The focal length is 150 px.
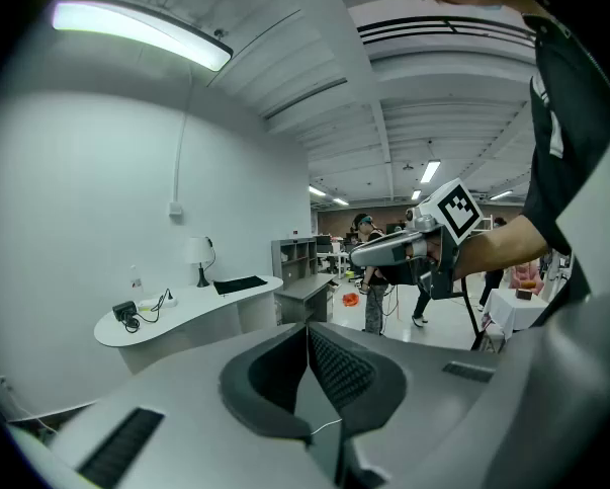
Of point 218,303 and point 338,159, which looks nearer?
point 218,303

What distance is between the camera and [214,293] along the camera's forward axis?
86.2 centimetres

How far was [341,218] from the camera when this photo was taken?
4687 millimetres

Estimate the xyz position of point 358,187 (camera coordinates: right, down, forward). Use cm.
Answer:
(159.6, -170.6, 429.7)

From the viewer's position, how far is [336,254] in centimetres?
386.3

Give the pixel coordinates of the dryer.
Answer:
[126, 314]

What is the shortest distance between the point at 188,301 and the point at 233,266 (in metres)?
0.609

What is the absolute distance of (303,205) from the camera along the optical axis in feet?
7.636

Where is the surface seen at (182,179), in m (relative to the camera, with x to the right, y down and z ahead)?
(-0.918, -0.497, 0.926)

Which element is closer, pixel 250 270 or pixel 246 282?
pixel 246 282

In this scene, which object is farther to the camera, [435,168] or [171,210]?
[435,168]

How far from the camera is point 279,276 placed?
171.5 cm

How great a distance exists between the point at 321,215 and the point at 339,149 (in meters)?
2.401

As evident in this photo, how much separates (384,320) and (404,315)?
379 millimetres

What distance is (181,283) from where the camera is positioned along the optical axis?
3.059ft

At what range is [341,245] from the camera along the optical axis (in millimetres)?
4244

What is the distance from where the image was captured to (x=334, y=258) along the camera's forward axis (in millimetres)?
4373

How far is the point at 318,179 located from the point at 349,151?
1.464 meters
